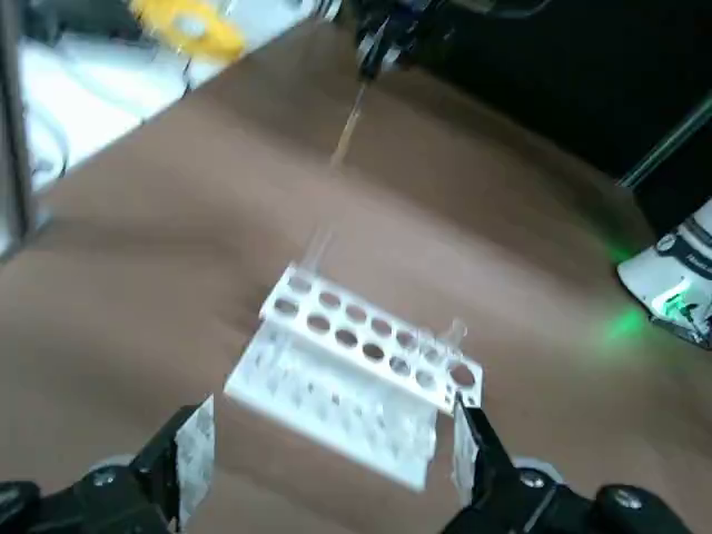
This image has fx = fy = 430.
Fingertips to the white holed plastic rack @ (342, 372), what's the distance?
A: 0.30 m B: 1.09 m C: 0.57 m
-> A
